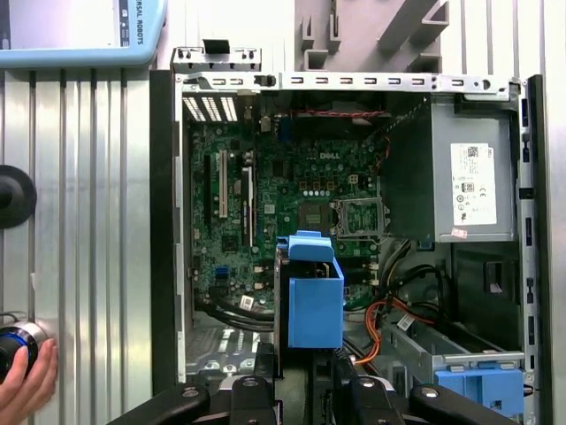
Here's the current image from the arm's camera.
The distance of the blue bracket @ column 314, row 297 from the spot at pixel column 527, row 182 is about 30.0 cm.
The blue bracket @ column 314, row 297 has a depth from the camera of 12.5 cm.
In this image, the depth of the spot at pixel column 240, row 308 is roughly 38.4 cm.
